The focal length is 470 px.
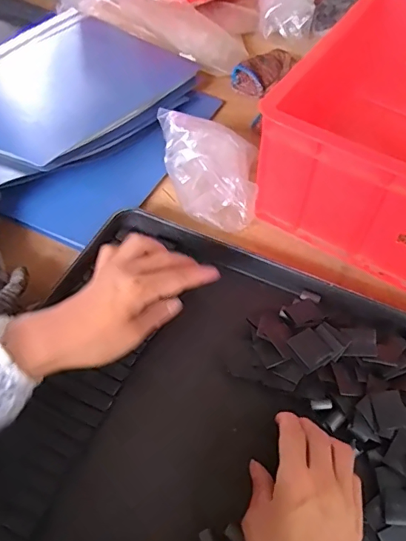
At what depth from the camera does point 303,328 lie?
0.435 meters

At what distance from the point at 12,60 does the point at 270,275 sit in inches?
17.65

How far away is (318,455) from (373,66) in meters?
0.504

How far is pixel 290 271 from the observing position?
491 mm

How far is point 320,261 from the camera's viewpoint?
1.725 feet

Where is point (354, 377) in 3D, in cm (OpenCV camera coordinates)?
(13.7, 9.6, 41.2)

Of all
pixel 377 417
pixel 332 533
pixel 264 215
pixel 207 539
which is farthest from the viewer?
pixel 264 215

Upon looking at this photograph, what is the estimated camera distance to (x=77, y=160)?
0.563 metres

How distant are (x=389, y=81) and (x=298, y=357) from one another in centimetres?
42.5

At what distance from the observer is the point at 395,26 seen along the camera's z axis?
0.568m

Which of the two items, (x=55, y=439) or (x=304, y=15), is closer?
(x=55, y=439)

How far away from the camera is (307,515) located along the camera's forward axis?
0.981 ft

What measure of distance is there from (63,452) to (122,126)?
0.385 metres

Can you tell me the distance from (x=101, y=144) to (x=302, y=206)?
254 mm

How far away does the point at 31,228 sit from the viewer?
556 mm

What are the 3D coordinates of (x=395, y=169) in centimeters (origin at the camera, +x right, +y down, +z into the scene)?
(16.6, -8.6, 39.6)

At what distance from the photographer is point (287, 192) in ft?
1.647

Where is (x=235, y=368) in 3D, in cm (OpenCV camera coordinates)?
(3.1, 9.1, 43.3)

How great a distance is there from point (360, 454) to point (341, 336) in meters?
0.104

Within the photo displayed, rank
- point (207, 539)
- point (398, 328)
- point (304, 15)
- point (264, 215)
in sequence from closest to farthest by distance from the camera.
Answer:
point (207, 539)
point (398, 328)
point (264, 215)
point (304, 15)

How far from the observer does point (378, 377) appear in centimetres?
42.1

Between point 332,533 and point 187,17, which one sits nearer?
point 332,533

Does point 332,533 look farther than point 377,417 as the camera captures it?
No
